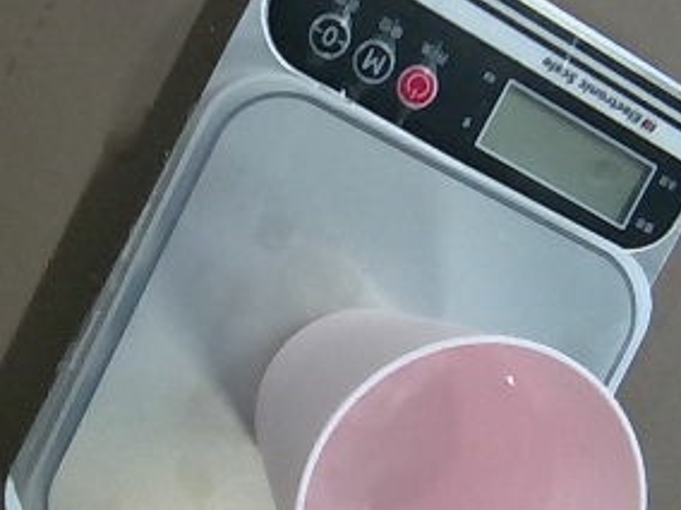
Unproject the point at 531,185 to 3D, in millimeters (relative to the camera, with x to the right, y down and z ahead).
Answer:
(58, -21, 348)

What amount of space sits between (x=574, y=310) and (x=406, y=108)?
8.0 cm

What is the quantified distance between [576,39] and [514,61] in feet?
0.073

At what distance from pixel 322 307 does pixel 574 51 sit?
11.2 centimetres

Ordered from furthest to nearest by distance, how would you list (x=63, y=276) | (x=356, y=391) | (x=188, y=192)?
(x=63, y=276)
(x=188, y=192)
(x=356, y=391)

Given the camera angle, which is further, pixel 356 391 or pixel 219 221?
pixel 219 221

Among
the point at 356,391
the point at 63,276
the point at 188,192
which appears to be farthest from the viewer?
the point at 63,276

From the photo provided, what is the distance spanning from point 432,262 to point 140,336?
0.291ft

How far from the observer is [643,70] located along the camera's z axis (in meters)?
0.358

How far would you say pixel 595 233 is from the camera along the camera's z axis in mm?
358

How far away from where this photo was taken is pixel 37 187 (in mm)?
330

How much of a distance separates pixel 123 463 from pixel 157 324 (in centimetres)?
4.3

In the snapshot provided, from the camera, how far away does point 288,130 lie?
12.45 inches

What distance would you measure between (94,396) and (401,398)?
87mm

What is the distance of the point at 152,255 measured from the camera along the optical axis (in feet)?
1.031

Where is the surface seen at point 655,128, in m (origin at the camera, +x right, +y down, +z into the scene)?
(0.098, -0.040, 0.362)

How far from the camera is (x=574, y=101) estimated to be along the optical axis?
35.1 cm

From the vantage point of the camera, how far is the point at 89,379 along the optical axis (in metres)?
0.314

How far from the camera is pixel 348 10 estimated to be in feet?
1.069

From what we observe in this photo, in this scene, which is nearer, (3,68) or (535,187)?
(3,68)

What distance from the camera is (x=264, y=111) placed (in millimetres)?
314

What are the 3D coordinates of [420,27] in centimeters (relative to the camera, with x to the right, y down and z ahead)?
(2.4, -6.7, 33.3)
